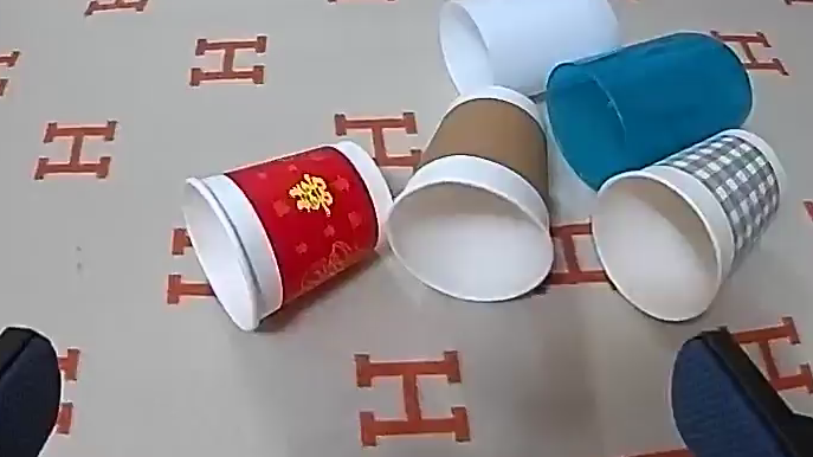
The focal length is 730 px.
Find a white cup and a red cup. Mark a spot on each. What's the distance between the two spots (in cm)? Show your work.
White cup: pixel (526, 34), depth ≈ 37.9 cm
Red cup: pixel (295, 232), depth ≈ 29.3 cm
Gap across the image ≈ 14.7 cm
Depth gap = 37.9 − 29.3 = 8.6 cm
Total distance = √(gap across the image² + depth gap²) = √(14.7² + 8.6²) = 17.0 cm
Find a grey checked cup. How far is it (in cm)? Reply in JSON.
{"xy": [690, 220], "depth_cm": 29.2}
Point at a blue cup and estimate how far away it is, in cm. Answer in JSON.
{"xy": [651, 105], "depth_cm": 33.7}
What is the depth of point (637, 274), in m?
0.325
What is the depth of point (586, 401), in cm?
29.2
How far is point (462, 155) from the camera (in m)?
0.307
